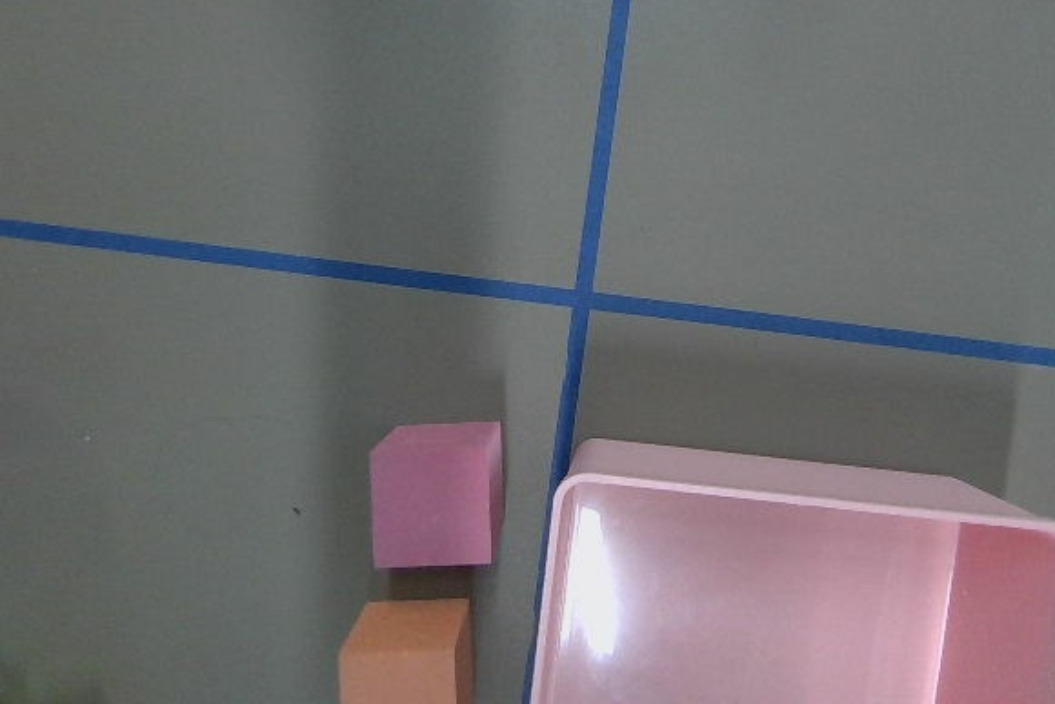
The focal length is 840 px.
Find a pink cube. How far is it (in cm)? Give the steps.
Pixel: (439, 499)
Edges: (434, 424), (439, 564)
Size in pixels = sqrt((439 - 434)^2 + (564 - 424)^2) = 140 px
Actual size ≈ 7.4 cm
Depth = focal length * actual size / size in pixels = 840 * 7.4 / 140 = 44.4 cm
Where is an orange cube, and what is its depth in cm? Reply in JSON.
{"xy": [406, 653], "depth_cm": 42.5}
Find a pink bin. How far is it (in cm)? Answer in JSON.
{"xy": [717, 577], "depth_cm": 48.7}
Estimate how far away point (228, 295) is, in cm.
47.9
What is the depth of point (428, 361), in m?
0.481
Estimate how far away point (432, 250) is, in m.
0.478
